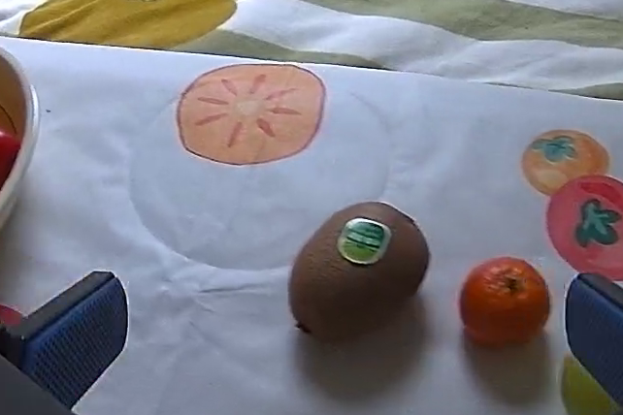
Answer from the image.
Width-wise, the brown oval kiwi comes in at 6.2 centimeters.
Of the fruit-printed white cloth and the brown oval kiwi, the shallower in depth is the brown oval kiwi.
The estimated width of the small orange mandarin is 3.7 centimeters.
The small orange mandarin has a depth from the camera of 27.1 centimeters.
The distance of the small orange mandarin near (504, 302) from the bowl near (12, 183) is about 22.1 centimeters.
